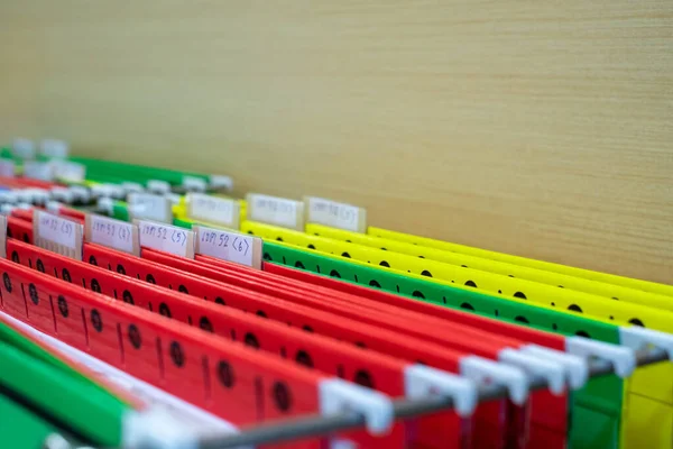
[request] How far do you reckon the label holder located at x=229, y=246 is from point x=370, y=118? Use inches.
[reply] 8.4 in
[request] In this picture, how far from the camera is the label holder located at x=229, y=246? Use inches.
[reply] 23.9 in
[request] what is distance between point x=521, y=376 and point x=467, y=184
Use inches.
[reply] 11.8 in
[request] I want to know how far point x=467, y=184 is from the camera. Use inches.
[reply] 28.4 in
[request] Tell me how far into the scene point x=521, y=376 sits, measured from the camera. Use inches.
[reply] 17.1 in
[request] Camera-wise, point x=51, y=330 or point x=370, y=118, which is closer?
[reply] Point x=51, y=330
